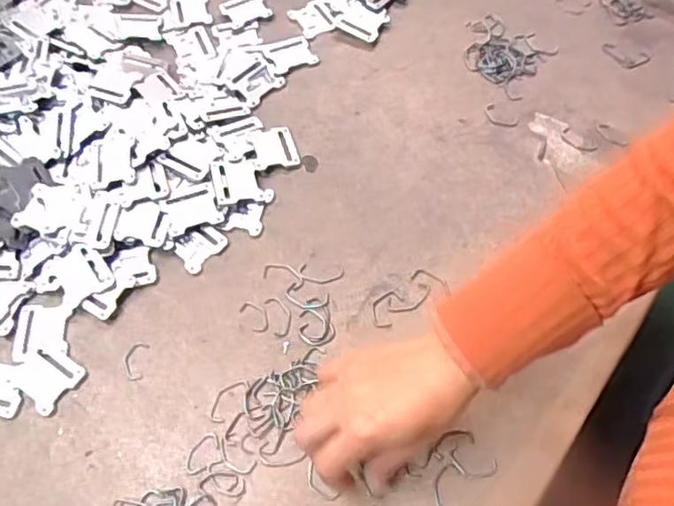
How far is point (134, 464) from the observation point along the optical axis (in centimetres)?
45.2

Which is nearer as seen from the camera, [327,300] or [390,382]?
[390,382]

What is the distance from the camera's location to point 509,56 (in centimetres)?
65.8

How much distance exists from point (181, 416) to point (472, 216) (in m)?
0.305

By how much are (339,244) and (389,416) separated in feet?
0.681

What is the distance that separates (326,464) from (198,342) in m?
0.171

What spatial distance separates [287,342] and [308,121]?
0.239 m

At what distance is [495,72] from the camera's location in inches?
25.66

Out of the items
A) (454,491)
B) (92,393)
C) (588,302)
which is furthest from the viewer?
(92,393)

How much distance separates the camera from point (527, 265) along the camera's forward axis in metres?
0.357

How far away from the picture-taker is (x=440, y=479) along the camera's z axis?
44.1 centimetres

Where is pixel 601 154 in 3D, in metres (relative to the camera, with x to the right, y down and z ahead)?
(0.254, -0.095, 0.584)

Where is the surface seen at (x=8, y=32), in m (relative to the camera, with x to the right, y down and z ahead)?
(-0.340, -0.228, 0.629)

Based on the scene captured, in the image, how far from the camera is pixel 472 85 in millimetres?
643

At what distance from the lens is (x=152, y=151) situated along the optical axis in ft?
1.859

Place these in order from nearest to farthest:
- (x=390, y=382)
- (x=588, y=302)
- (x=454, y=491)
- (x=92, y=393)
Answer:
(x=588, y=302), (x=390, y=382), (x=454, y=491), (x=92, y=393)

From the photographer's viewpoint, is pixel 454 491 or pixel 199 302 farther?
pixel 199 302

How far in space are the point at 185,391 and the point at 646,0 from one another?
2.156 ft

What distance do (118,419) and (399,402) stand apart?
231mm

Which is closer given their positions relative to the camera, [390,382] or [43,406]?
[390,382]

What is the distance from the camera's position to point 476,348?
1.164 feet

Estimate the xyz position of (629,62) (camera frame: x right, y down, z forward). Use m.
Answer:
(0.316, -0.206, 0.658)

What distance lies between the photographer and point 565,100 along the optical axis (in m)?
0.624
